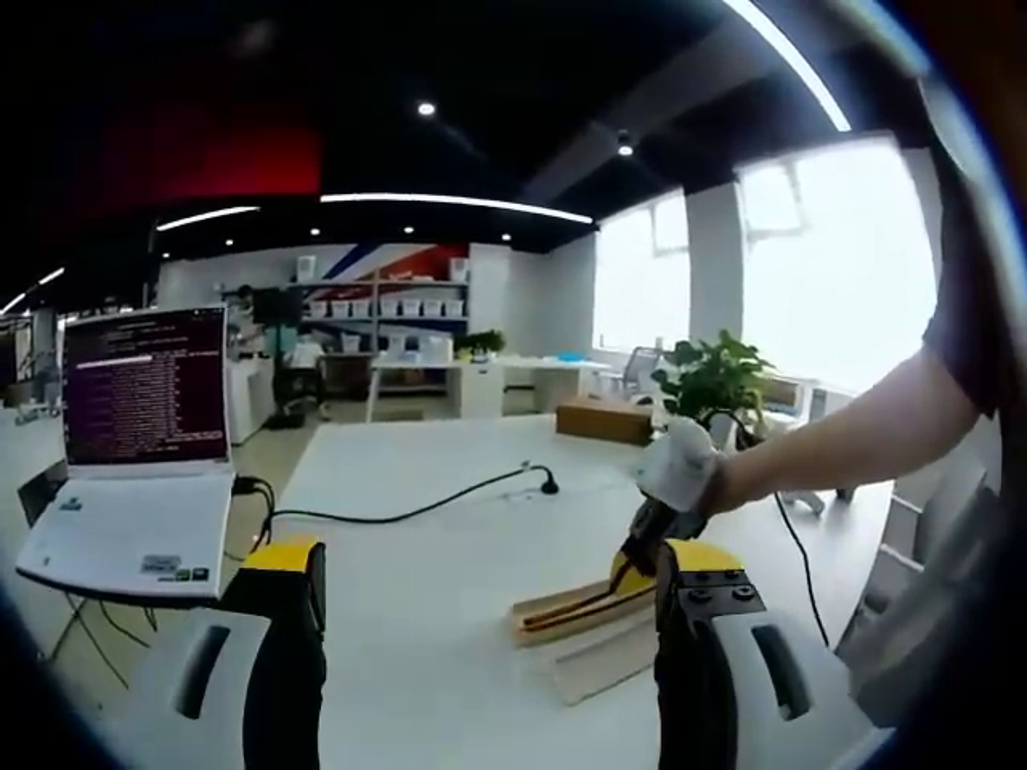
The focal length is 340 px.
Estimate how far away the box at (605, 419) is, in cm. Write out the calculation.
Real size ~ 28.7 cm
Endpoints: (555, 412), (651, 426)
Size in pixels = sqrt((651 - 555)**2 + (426 - 412)**2) = 97 px
Depth = focal length * real size / size in pixels = 340 * 28.7 / 97 = 100.6 cm
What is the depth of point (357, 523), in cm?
49.3
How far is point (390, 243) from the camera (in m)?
5.078
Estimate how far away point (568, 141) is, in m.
2.689
